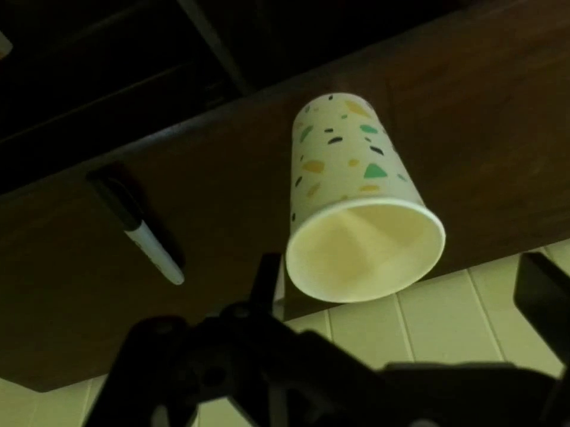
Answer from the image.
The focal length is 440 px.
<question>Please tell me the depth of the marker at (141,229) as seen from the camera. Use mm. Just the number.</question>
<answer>328</answer>
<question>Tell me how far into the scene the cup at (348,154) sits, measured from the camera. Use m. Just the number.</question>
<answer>0.227</answer>
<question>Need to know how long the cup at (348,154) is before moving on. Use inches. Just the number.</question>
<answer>4.7</answer>
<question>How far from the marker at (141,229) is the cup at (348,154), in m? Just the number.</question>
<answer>0.185</answer>
